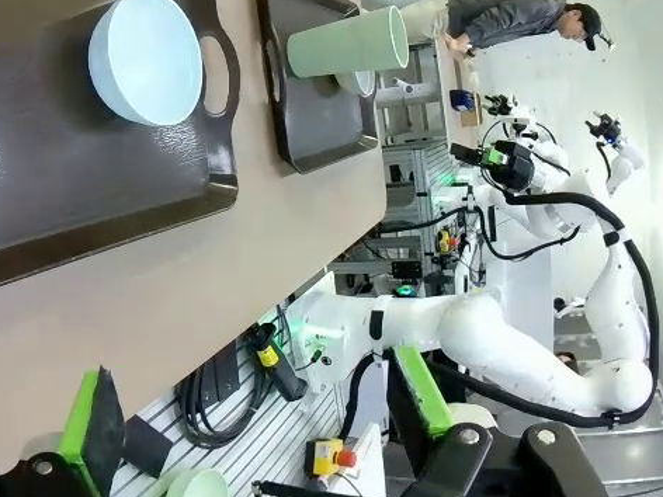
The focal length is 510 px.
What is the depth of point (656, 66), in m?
3.46
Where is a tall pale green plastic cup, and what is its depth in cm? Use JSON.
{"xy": [367, 41], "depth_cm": 64.5}
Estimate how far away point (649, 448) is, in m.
2.59
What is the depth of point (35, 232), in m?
0.34
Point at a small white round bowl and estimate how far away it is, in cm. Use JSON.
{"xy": [145, 61], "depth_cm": 38.2}
